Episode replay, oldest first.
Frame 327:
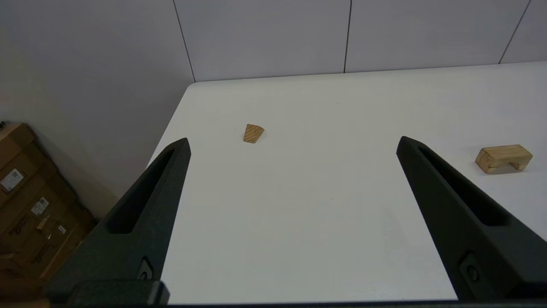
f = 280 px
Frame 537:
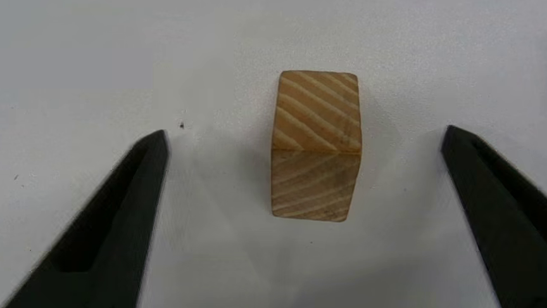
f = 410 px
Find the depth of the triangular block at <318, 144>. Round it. About 11 centimeters
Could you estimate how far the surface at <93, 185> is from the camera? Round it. About 14 centimeters
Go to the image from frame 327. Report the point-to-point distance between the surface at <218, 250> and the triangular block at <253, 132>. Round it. About 24 centimeters
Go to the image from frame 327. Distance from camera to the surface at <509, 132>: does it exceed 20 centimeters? Yep
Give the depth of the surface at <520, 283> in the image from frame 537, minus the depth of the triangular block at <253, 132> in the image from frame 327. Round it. -44 centimeters
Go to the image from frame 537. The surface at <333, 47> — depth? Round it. About 13 centimeters
